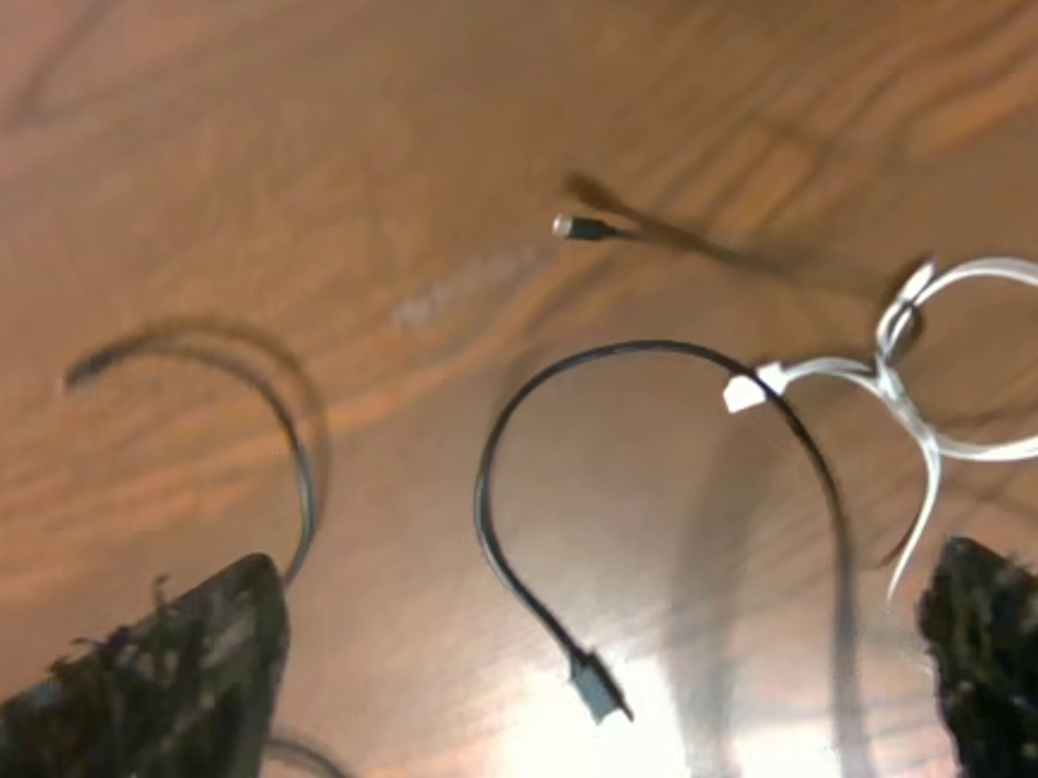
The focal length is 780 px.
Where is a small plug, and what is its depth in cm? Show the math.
Position in the image: (591, 679)
Edge pixels: (578, 653), (611, 711)
Size in pixels = √((611 - 578)² + (711 - 653)²) = 67 px
Real size ≈ 3.3 cm
Depth = focal length × real size / size in pixels = 780 × 3.3 / 67 = 38.4 cm
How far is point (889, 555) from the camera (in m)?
0.37
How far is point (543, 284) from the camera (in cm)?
39.5
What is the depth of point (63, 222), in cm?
42.6
